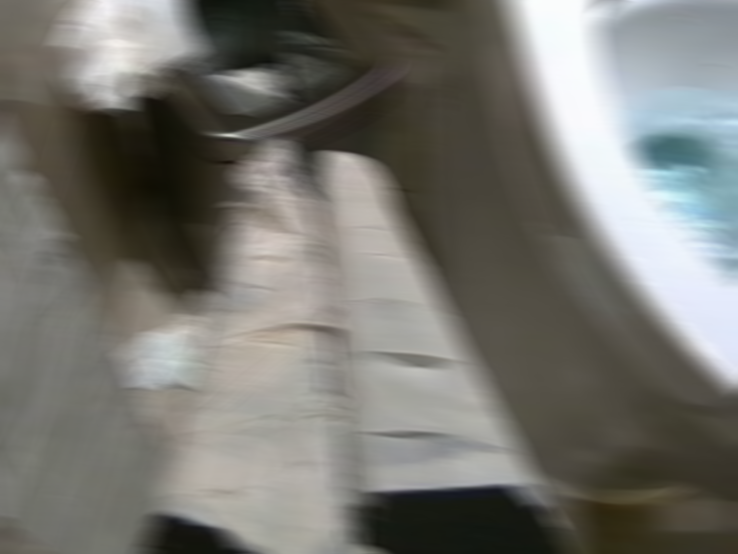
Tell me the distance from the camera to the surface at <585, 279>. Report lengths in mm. around 439 mm
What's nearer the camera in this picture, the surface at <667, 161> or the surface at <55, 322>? the surface at <55, 322>
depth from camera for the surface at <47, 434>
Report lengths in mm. around 304 mm
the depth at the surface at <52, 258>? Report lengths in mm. around 289 mm
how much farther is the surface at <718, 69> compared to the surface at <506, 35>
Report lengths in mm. around 171 mm
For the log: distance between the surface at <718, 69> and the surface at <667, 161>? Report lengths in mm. around 81 mm
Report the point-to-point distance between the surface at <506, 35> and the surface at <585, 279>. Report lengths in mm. around 161 mm
